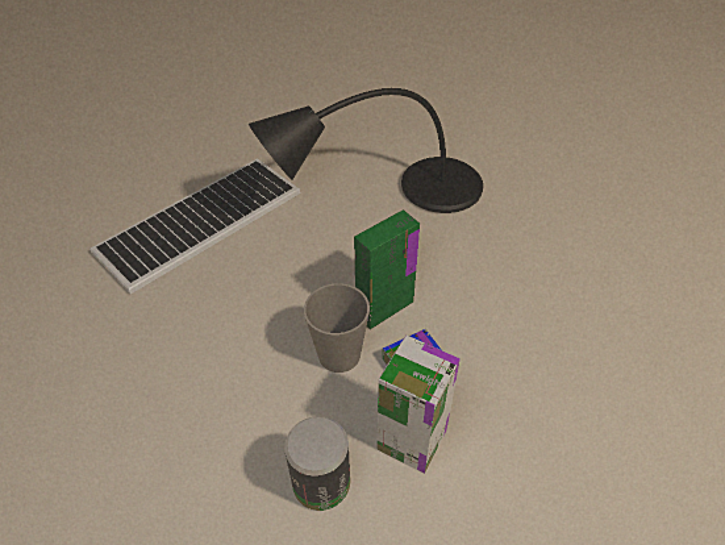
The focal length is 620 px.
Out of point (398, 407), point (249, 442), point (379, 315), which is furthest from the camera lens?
point (379, 315)

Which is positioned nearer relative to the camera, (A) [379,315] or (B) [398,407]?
(B) [398,407]

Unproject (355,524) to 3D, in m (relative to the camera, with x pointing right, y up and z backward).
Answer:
(-0.008, -0.310, -0.773)

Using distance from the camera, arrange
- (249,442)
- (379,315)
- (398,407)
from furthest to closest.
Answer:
(379,315) → (249,442) → (398,407)

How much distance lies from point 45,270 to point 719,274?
1.138 meters

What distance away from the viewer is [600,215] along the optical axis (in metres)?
1.145

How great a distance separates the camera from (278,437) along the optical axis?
0.853 meters

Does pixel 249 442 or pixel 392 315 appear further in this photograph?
pixel 392 315

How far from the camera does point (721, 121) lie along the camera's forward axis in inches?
52.95

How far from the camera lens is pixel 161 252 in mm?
1066

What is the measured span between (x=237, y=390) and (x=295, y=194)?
42.3cm

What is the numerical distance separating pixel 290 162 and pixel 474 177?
41.8 cm

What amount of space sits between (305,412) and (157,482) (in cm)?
20.9

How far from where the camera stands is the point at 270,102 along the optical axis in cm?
140.1

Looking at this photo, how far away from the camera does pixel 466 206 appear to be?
3.756 feet

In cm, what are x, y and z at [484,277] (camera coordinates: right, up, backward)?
(20.6, -0.8, -104.4)

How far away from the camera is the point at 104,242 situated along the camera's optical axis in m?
1.081

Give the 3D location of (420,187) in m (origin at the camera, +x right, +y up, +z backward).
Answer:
(0.109, 0.160, -1.173)

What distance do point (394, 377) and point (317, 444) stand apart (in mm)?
119

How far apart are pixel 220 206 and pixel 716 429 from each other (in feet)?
2.860

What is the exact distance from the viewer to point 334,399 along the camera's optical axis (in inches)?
35.08

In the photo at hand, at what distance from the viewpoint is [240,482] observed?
812 mm
